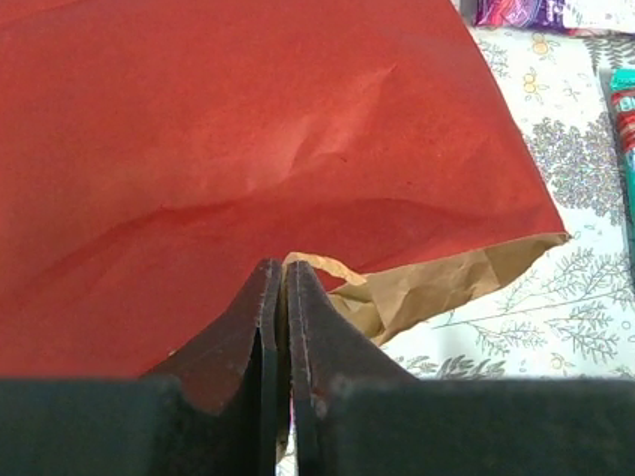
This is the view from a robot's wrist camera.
Q1. please estimate depth for point (602, 475)
Report lengths in cm. Answer in JSON.
A1. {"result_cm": 3.2}

Q2. Would you say point (503, 8) sits under 70 centimetres away from the camera? Answer in JSON.
A2. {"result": true}

Q3. Roughly how much farther back than point (239, 328) is point (419, 343) in cm? Answer in JSON.
A3. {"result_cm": 31.5}

Q4. Give me the depth of point (473, 322). Report lengths in cm. Answer in JSON.
A4. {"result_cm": 42.2}

Q5. In terms of depth, which comes first from the camera: point (551, 17) or point (93, 111)? Answer in JSON.
A5. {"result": "point (93, 111)"}

Q6. Estimate the true distance between point (93, 111) and point (602, 475). Report lengths in cm. Answer in JSON.
A6. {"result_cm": 27.0}

